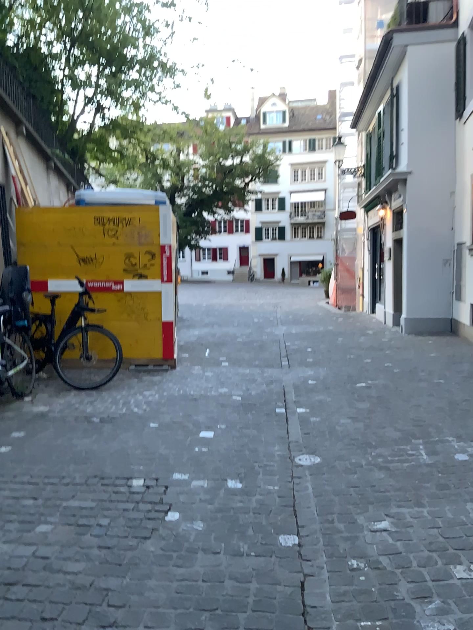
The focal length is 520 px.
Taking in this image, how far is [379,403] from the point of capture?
4586 millimetres

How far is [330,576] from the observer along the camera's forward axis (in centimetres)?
219

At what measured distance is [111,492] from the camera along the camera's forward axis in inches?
116

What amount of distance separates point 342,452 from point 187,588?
5.57 feet

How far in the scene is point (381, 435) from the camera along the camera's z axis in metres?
3.81

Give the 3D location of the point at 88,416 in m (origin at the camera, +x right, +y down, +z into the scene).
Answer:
(-1.22, 0.90, 4.36)

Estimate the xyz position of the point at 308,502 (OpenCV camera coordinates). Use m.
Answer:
(0.39, 1.05, 2.84)

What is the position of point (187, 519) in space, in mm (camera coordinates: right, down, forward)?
(-244, 1071, 2652)

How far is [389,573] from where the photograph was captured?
2.16 metres

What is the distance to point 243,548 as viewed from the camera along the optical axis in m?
2.39

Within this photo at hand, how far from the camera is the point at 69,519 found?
8.65 ft

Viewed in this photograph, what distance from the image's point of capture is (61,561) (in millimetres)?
2266

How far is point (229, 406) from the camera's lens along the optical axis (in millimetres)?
4691

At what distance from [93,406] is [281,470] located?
2078 mm

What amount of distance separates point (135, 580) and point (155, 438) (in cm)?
172

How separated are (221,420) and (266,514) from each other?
1.60 meters
